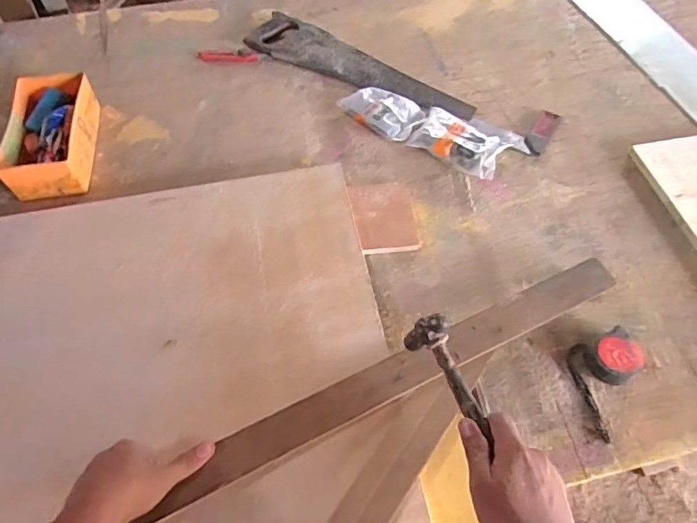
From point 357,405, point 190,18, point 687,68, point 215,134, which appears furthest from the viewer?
point 190,18

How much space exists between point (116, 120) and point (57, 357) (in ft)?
1.72

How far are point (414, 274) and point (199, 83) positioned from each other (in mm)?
633

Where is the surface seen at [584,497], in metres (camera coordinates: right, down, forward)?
(0.638, 0.638, 1.366)

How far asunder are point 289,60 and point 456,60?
1.197ft

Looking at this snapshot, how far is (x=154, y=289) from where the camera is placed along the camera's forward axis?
0.75m

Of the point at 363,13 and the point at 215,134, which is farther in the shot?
the point at 363,13

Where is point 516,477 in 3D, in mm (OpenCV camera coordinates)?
(155, 199, 467)

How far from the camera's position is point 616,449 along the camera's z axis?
0.65 m

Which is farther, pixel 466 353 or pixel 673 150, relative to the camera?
pixel 673 150

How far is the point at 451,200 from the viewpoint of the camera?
34.63 inches

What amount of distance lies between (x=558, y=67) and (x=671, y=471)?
3.791ft

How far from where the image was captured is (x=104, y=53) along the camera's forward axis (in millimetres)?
1152

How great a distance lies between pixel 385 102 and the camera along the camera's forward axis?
0.98 metres

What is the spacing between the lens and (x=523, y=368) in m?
0.71

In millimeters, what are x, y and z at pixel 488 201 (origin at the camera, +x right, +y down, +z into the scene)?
(244, -105, 880)

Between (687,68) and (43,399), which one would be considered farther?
(687,68)

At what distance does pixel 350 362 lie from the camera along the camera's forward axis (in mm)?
668

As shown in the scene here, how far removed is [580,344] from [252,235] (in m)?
0.51

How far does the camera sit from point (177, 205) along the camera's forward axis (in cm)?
84.5

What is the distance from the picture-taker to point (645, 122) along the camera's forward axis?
0.99 metres

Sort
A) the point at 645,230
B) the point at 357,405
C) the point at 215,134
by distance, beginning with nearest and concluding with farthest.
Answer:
the point at 357,405 → the point at 645,230 → the point at 215,134

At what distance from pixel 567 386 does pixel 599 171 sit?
43.4 centimetres
